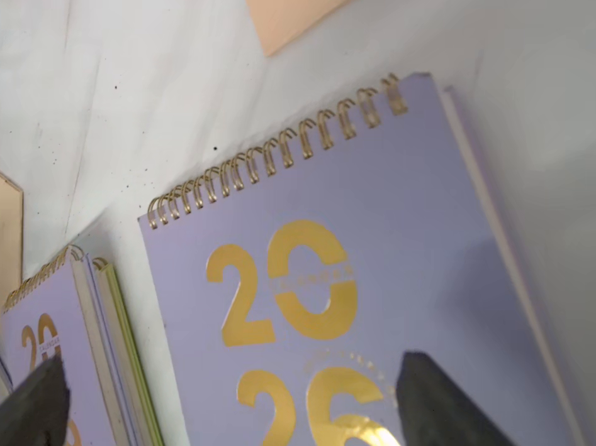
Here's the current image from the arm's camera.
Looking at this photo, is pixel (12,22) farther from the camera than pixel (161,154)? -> Yes
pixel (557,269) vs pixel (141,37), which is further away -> Pixel (141,37)
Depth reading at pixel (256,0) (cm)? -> Roughly 15.4 cm
